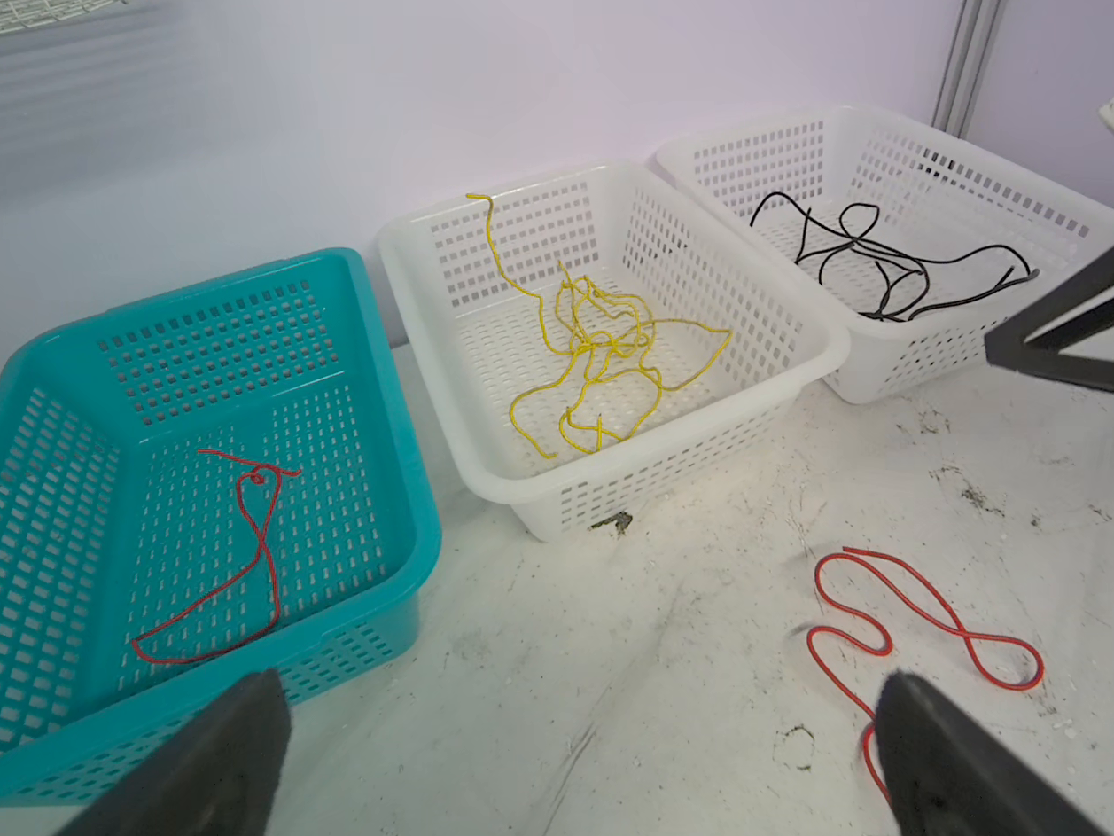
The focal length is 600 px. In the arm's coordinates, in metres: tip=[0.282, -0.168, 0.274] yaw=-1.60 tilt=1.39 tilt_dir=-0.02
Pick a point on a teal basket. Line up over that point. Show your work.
Teal basket: pixel (8, 704)
Going straight down, the gripper lands: below the image
Offset right in the image ≈ -0.324 m
Offset up in the image ≈ 0.114 m
Image right, in the arm's axes = (cos(yaw), sin(yaw)) = (cos(-1.60), sin(-1.60)) = (-0.029, -1.000)
Image up, in the arm's axes = (-sin(yaw), cos(yaw)) = (1.000, -0.029)
Move = offset right × image right + offset up × image up = -0.324 × (-0.029, -1.000) + 0.114 × (1.000, -0.029) = (0.123, 0.321) m
Goal = tip + move = (0.282, -0.168) + (0.123, 0.321) = (0.405, 0.153) m
Distance to move = √(0.123² + 0.321²) = 0.344 m
Lined up before the move (within 0.02 m)? 0.344 ≥ 0.02, so no
